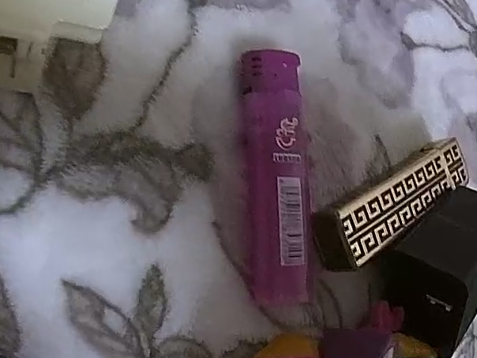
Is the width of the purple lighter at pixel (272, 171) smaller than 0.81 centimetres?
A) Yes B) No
B)
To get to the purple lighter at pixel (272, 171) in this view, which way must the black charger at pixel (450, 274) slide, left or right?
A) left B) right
A)
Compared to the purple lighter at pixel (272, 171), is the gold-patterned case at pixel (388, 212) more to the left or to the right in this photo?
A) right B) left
A)
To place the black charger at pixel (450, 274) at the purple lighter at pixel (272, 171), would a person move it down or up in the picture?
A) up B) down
A)
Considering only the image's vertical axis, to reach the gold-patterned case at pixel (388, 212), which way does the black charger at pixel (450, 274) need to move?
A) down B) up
B)
